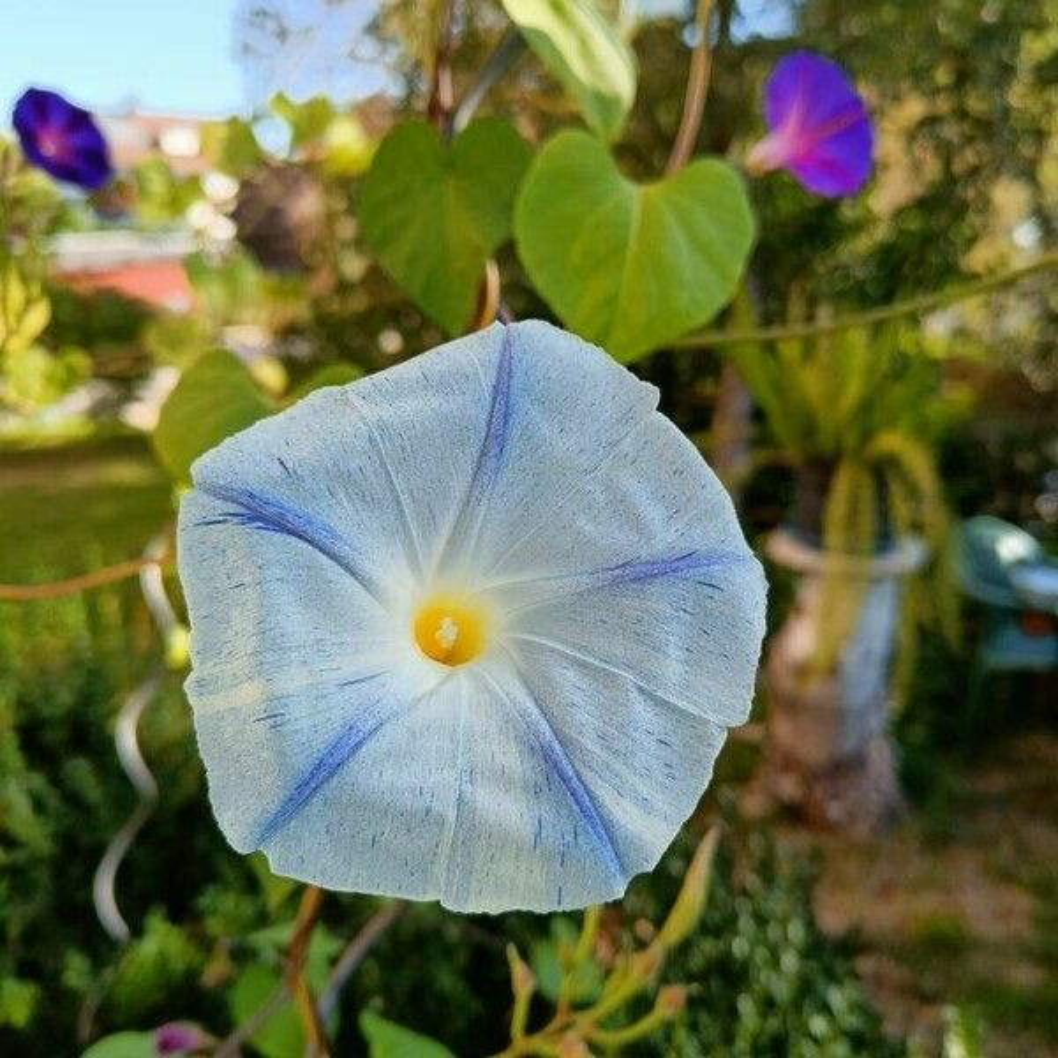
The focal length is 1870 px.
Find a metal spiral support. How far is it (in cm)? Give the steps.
Pixel: (134, 752)
Edge pixels: (110, 935), (166, 533)
Apparent size = sqrt((166 - 110)**2 + (935 - 533)**2) = 406 px
Real size ~ 16.0 cm
Depth = focal length * real size / apparent size = 1870 * 16.0 / 406 = 73.7 cm
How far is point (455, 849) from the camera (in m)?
0.367
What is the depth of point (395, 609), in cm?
39.2
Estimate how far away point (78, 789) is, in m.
0.887
